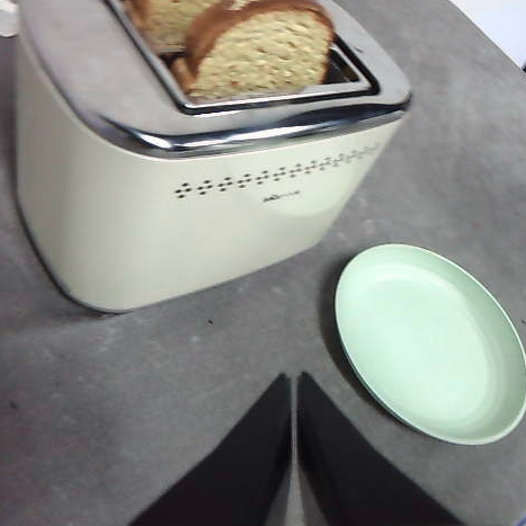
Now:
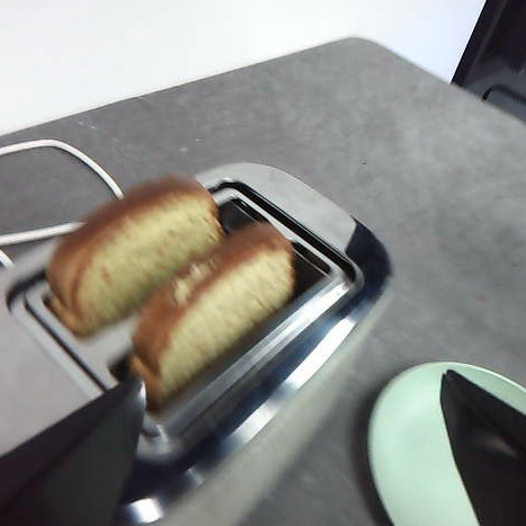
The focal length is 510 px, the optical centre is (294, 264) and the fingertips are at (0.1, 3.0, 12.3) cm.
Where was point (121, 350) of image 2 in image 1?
[170, 52]
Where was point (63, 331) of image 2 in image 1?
[128, 22]
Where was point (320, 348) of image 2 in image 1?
[332, 113]
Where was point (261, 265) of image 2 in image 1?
[306, 25]
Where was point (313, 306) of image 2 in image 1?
[336, 89]
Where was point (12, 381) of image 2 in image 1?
[81, 30]
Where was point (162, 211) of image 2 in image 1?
out of view
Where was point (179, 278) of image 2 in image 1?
out of view
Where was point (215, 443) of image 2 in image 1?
[227, 134]
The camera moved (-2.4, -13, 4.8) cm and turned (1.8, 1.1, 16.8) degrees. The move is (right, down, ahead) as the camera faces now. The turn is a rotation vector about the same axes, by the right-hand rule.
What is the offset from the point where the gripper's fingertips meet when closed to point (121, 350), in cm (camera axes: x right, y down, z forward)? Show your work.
Match in image 1: (170, 52)
Lens distortion: small
With the camera's turn undone = (170, 52) rotated by (-1.8, -1.1, -16.8) degrees = (108, 115)
Parallax in y = 115 - 350 = -235 px
Pixels from centre = 115 - 264 = -149 px
Depth = (focal length * move down - pixels from centre * move ahead) / parallax = (510 * (-13) - (-149) * 4.8) / (-235) = (-6630 - (-715.2)) / (-235) = -5914.8 / (-235) = 25.2 cm
Right of the camera = (x - centre x) * depth / focal length = (121 - 294) * 25.2 / 510 = -8.5 cm
Down from the camera = (y - centre y) * depth / focal length = (350 - 264) * 25.2 / 510 = 4.2 cm
Offset = (right, down, depth) - fingertips = (-8.5, 4.2, 25.2) - (0.1, 3.0, 12.3) = (-8.6, 1.2, 12.9) cm
Between the fingers? no
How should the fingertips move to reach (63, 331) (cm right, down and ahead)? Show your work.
Match in image 1: (128, 22)
Lens distortion: small
With the camera's turn undone = (128, 22) rotated by (-1.8, -1.1, -16.8) degrees = (59, 98)
Parallax in y = 98 - 331 = -233 px
Pixels from centre = 98 - 264 = -166 px
Depth = (focal length * move down - pixels from centre * move ahead) / parallax = (510 * (-13) - (-166) * 4.8) / (-233) = (-6630 - (-796.8)) / (-233) = -5833.2 / (-233) = 25.0 cm
Right of the camera = (x - centre x) * depth / focal length = (63 - 294) * 25.0 / 510 = -11.3 cm
Down from the camera = (y - centre y) * depth / focal length = (331 - 264) * 25.0 / 510 = 3.3 cm
Offset = (right, down, depth) - fingertips = (-11.3, 3.3, 25.0) - (0.1, 3.0, 12.3) = (-11.4, 0.3, 12.7) cm
Between the fingers? no
